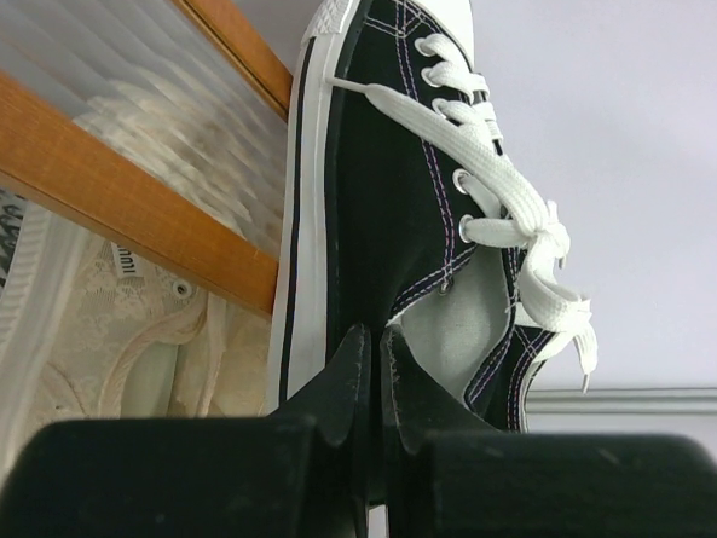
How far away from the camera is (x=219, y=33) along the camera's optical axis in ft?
0.556

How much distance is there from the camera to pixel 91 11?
0.471ft

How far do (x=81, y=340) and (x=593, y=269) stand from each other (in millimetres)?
420

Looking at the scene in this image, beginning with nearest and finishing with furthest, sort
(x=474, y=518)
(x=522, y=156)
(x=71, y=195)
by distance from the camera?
(x=474, y=518) → (x=71, y=195) → (x=522, y=156)

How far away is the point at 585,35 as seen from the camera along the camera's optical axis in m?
0.259

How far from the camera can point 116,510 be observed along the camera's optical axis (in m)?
0.031

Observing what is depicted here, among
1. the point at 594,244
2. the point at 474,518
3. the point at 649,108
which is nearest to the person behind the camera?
the point at 474,518

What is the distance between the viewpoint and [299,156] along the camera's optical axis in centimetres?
17.2

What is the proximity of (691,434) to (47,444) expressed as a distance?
771 millimetres

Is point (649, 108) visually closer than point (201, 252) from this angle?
No

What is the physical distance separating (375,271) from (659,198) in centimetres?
30.8

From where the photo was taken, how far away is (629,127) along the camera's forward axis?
0.997ft

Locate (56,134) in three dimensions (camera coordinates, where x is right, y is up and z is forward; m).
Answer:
(-0.071, 0.032, 0.113)

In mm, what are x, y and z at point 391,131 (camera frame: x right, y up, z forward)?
(12, 50, 170)

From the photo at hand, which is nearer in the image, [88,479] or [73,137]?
[88,479]

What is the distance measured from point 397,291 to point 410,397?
5.9cm

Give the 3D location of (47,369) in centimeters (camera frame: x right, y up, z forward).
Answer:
(-11.8, -3.8, 18.2)

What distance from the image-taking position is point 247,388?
0.249 meters

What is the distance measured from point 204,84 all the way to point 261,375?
147 mm

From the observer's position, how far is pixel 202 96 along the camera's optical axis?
177 mm

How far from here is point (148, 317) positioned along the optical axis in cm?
19.4

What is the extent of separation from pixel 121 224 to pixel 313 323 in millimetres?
61
